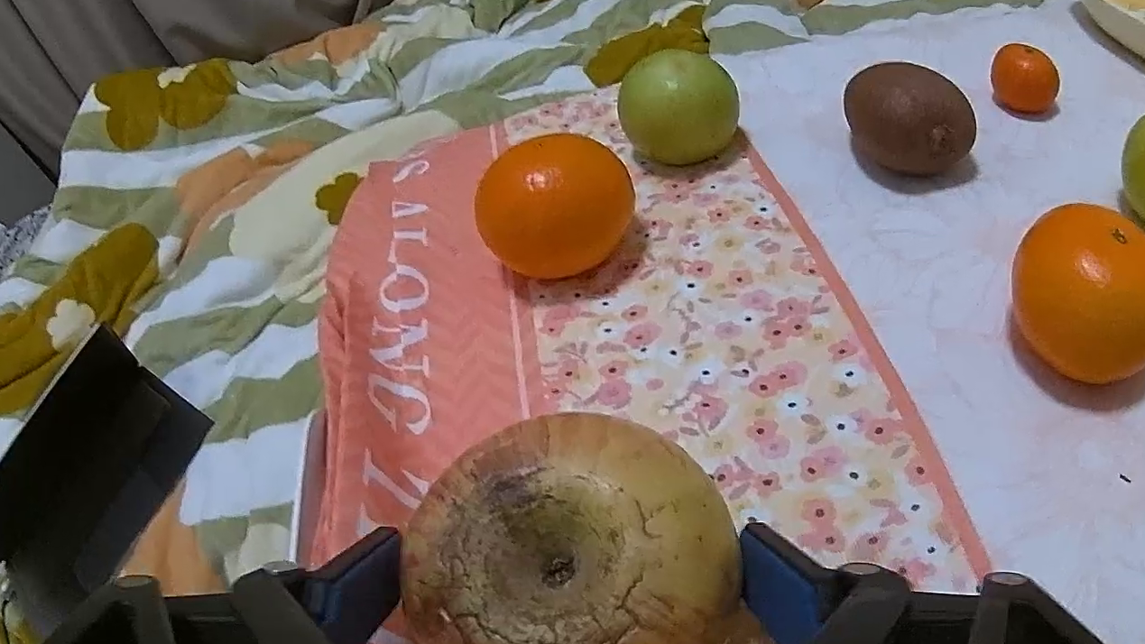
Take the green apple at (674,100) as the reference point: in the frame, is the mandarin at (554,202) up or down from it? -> down
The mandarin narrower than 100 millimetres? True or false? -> true
